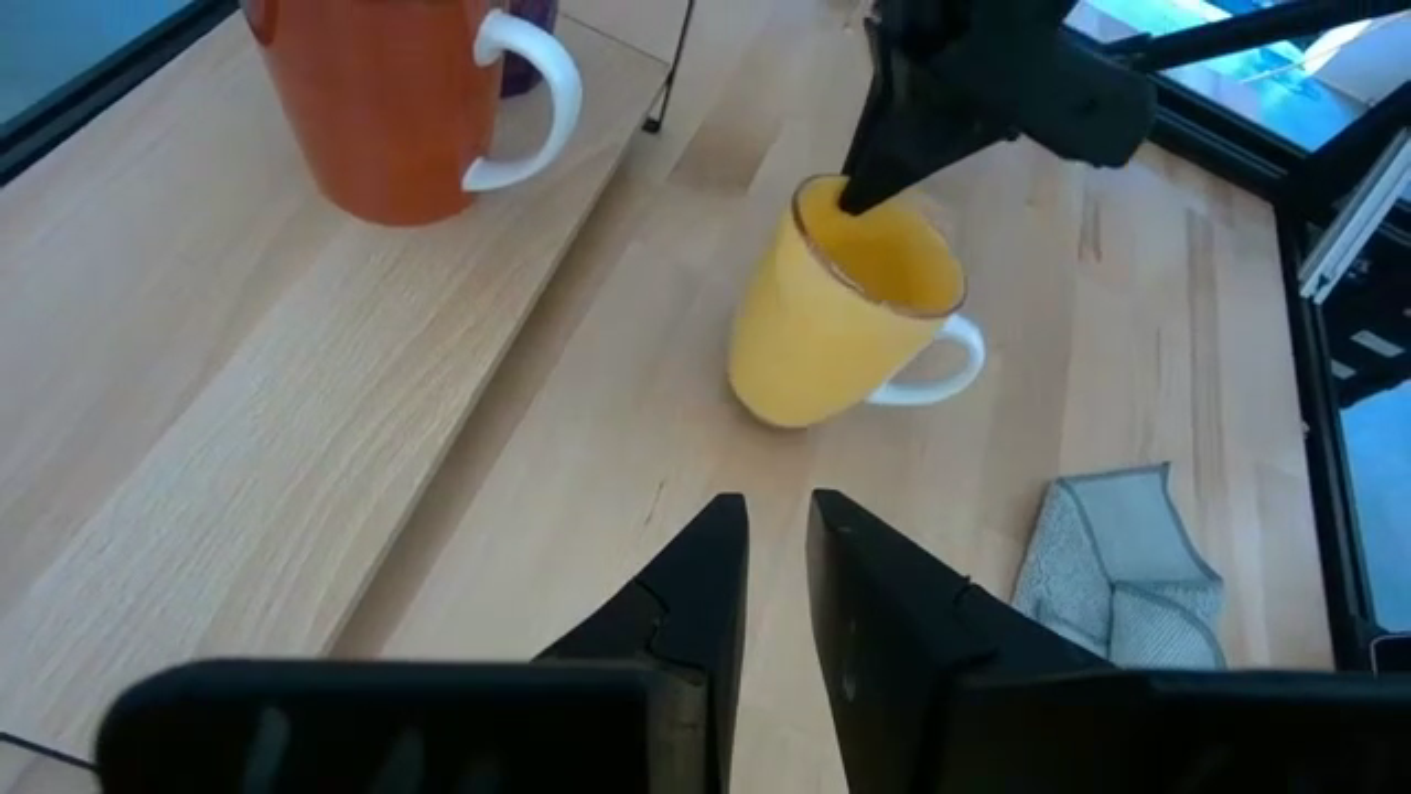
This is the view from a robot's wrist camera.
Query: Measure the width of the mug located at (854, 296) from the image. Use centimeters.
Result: 9.9 cm
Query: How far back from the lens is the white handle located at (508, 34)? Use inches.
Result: 9.7 in
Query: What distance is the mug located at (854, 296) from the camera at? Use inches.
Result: 10.8 in
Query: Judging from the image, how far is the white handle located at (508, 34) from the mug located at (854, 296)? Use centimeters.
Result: 15.6 cm
